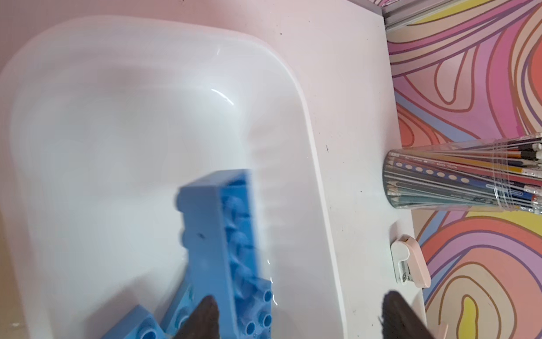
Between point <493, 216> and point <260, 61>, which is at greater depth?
Point <493, 216>.
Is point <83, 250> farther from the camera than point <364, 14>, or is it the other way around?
Point <364, 14>.
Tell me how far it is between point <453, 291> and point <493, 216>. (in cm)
About 14.9 cm.
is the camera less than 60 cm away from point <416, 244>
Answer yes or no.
Yes.
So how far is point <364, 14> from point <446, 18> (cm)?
About 15.8 cm.
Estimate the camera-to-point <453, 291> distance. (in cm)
About 50.9 cm.
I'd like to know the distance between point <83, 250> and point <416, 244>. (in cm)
About 39.1 cm.
